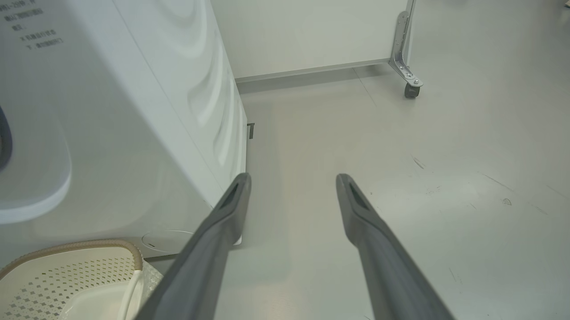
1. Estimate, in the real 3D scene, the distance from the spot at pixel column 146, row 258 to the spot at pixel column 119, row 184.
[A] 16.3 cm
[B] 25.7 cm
[B] 25.7 cm
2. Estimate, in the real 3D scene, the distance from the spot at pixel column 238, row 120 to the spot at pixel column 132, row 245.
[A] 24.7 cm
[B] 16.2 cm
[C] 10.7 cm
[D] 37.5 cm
[D] 37.5 cm
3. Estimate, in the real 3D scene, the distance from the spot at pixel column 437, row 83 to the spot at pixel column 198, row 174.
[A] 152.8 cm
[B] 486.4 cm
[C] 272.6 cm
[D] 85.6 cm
[D] 85.6 cm
